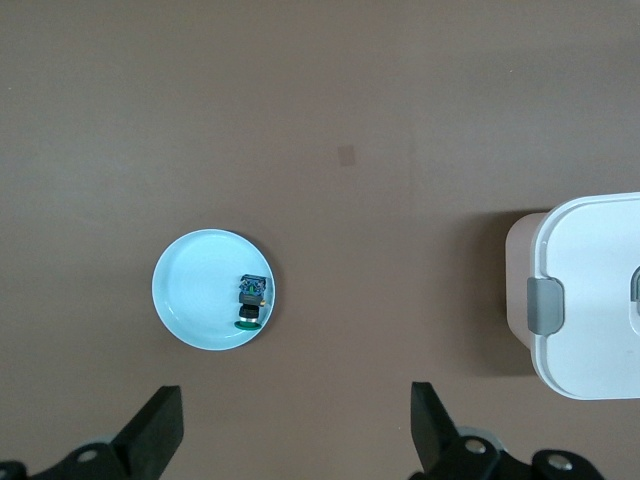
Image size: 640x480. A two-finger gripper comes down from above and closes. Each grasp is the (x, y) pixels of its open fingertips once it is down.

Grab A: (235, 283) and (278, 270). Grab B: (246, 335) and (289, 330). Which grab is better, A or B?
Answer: A

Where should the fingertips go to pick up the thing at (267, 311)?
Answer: [[231, 296], [273, 335]]

